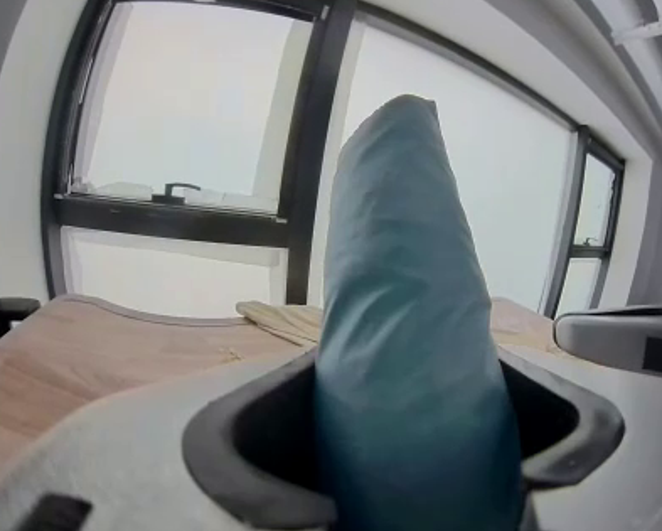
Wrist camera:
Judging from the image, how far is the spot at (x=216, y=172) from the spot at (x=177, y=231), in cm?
23.3cm.
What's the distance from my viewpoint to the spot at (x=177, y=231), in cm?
83.1cm.
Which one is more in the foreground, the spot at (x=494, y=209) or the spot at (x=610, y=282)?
The spot at (x=494, y=209).
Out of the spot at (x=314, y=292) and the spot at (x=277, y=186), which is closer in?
The spot at (x=277, y=186).
